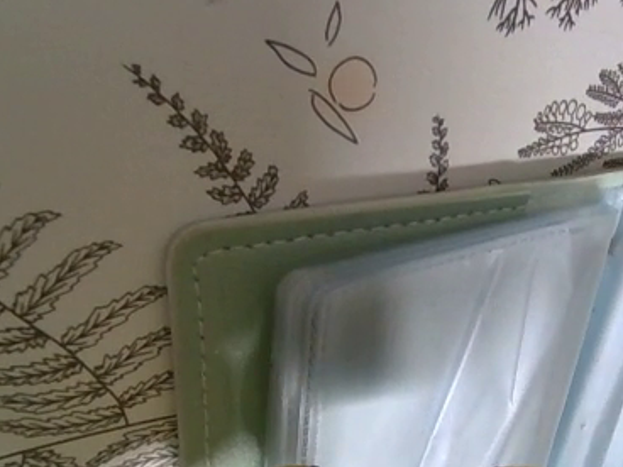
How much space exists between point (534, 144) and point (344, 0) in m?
0.044

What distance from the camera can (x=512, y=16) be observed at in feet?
0.311

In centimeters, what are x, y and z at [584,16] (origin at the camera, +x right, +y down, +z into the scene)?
(4.3, -3.5, 10.1)

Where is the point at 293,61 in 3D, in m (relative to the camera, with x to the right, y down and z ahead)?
(-0.002, -0.021, 0.084)

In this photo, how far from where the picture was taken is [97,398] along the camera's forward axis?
0.092m

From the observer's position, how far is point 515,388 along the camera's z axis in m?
0.120

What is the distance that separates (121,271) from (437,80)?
0.165ft

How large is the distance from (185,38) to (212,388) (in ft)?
0.164

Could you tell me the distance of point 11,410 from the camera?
8.7 cm

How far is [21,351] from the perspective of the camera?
0.277 feet

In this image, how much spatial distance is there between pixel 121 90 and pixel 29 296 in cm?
2.7

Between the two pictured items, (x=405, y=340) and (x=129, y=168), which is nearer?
(x=129, y=168)

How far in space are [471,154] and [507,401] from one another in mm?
49

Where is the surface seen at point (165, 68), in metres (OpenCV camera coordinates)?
(-0.016, -0.019, 0.077)

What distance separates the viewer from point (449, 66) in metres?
0.094

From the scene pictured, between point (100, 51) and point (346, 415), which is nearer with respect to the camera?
point (100, 51)

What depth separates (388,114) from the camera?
93mm

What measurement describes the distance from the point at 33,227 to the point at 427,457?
0.077 metres

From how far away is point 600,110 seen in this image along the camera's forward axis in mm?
112

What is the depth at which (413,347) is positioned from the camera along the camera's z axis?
10.4cm

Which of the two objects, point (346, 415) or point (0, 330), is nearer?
point (0, 330)
